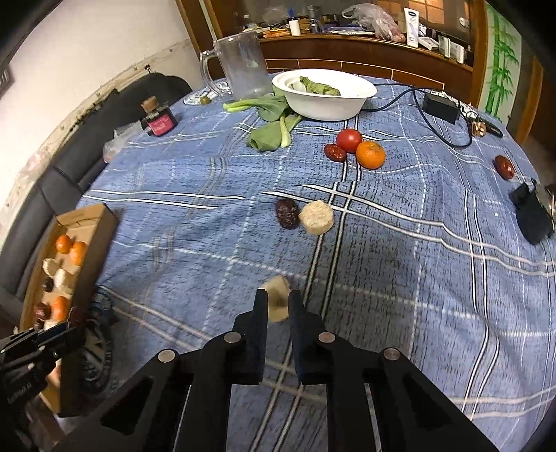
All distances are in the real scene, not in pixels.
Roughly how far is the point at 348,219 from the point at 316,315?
10.9 cm

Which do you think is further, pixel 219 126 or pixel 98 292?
pixel 219 126

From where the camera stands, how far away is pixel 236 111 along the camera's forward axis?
0.342 m

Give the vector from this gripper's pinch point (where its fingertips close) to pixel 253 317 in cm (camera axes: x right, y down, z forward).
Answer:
(-1.1, 0.0, -3.4)

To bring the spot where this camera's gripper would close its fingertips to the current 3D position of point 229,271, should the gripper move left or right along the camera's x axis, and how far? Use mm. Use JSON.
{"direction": "left", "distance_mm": 39}

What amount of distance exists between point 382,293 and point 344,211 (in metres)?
0.080

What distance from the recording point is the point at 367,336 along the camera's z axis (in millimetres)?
130

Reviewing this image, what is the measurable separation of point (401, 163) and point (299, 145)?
0.126 meters

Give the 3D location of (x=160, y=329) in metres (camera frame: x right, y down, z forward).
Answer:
(-0.102, 0.080, 0.160)

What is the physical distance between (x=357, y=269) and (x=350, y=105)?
21.3 cm

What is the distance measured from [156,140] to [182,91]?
100.1cm

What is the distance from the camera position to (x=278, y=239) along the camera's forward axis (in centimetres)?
18.5

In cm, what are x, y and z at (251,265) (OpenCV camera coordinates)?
(-1.9, 2.1, 17.7)

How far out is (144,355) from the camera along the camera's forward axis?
0.486ft

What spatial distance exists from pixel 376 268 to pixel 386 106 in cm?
28.4

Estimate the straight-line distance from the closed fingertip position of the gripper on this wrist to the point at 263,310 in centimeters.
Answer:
2.9

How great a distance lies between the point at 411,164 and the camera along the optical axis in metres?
0.183

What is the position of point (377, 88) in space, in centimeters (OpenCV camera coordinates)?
(21.0, -30.8, 31.6)

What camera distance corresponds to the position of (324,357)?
7.2cm

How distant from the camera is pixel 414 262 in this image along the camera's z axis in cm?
14.6

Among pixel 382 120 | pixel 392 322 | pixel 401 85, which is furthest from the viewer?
pixel 401 85

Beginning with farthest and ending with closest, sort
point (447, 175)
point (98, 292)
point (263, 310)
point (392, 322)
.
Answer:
point (98, 292) > point (447, 175) > point (392, 322) > point (263, 310)

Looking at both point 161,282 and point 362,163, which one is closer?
point 161,282

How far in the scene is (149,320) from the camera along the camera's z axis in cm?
16.6

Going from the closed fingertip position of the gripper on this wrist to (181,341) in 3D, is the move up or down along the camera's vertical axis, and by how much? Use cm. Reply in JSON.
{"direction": "down", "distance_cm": 4.9}

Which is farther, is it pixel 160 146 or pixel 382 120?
pixel 160 146

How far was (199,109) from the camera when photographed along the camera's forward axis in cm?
40.2
